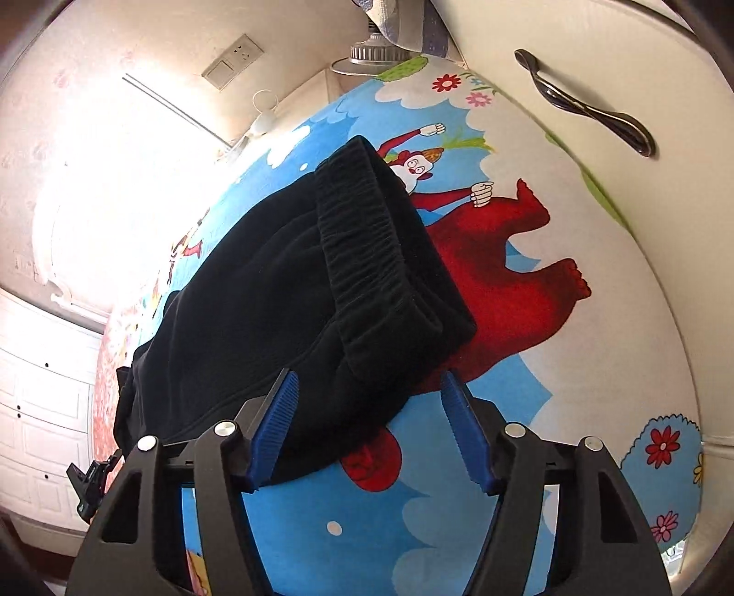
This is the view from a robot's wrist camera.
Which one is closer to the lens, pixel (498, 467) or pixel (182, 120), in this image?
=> Pixel (498, 467)
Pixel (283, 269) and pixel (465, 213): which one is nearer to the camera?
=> Pixel (465, 213)
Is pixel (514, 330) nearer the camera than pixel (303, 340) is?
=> Yep
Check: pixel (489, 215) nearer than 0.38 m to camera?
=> Yep
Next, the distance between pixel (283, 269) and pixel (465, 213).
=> 0.14 m
